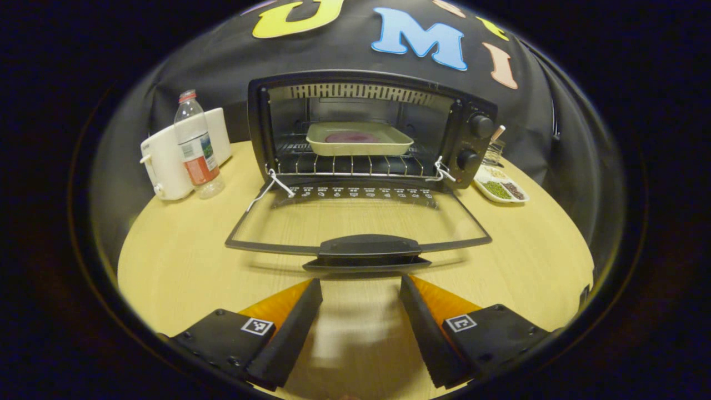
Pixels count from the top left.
**Can you see whether the surface at <315, 239> or the surface at <337, 265> is farther from the camera?**
surface at <315, 239>

**What's the front-to-back distance from the surface at <271, 274> to the surface at <479, 204>, relative to the camera, in inches? Just the number.**
4.6

**Give me the depth of the surface at <298, 275>. Measure in inches. Just the number.**
6.5

**Checking: how far is the surface at <268, 161> from my camera right now, in inches? Just the number.**
9.2

**So how far away from us is the surface at <339, 81> in this picture, in inches? Just the number.**
6.4

